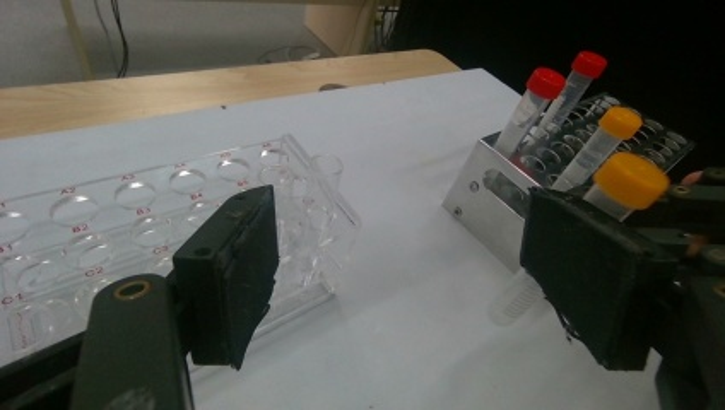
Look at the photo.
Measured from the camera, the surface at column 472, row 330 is 25 cm away.
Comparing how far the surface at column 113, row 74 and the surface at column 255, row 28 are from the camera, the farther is the surface at column 255, row 28.
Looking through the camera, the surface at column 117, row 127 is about 30 cm away.
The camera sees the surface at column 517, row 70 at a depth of 111 cm.
